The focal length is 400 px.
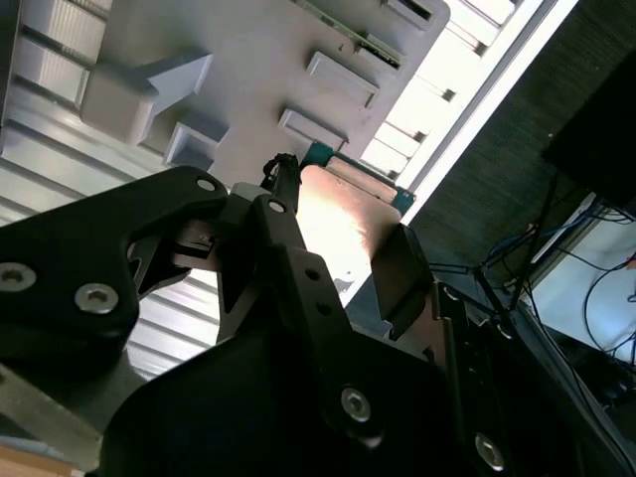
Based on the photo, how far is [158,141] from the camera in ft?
1.101

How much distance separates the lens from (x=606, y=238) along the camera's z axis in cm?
118.1

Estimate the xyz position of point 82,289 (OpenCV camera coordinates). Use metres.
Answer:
(-0.039, 0.009, 0.066)

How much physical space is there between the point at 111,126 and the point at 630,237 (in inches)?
56.86

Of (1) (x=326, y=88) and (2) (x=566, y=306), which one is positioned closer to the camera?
(1) (x=326, y=88)

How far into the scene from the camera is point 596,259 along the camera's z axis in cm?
122.0

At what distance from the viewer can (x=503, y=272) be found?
53.03 inches

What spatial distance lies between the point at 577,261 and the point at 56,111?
138.5cm

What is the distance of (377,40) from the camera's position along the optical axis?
0.271 meters

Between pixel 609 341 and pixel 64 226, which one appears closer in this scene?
pixel 64 226

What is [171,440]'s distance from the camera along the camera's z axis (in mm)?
54

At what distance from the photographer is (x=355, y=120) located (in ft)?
1.046

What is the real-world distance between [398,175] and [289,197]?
0.241 m

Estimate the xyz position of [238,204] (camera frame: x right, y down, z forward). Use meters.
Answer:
(-0.023, -0.009, 0.115)

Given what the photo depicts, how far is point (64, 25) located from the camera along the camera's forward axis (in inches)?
11.49

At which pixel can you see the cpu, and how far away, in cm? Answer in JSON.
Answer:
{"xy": [343, 224], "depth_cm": 15.5}

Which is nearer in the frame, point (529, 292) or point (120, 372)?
point (120, 372)

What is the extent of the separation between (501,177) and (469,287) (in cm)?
37.7
